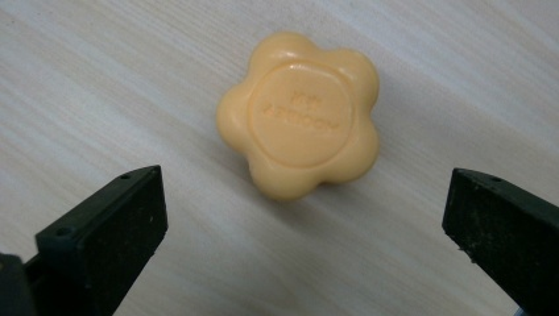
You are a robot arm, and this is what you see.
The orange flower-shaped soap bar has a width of 59 mm.
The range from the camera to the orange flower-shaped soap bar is 106 mm.
